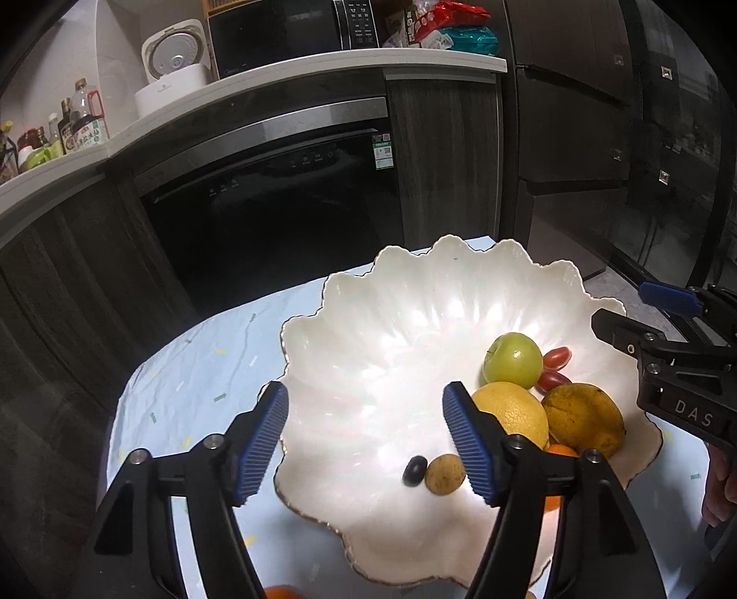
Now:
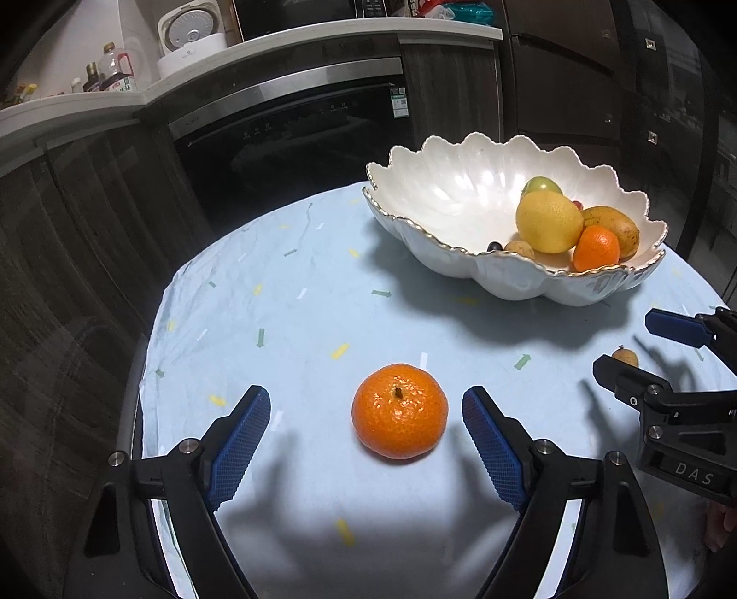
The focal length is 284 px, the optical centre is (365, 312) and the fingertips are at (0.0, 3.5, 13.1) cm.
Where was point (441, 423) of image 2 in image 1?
out of view
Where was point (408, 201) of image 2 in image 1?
[340, 354]
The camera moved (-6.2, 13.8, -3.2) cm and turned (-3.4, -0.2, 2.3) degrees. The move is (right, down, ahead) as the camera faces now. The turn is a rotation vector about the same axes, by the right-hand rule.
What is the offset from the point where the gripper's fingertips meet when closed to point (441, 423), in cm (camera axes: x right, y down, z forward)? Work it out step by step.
Match in image 1: out of view, so can't triangulate
Depth ≈ 12.1 cm
Right of the camera ≈ 3.5 cm
Down from the camera ≈ 5.1 cm
Offset = (right, down, depth) - fingertips = (3.5, 5.1, 12.1) - (0.0, 3.5, 13.1) = (3.5, 1.6, -1.0) cm
If I closed now, would that point be between the fingertips? maybe
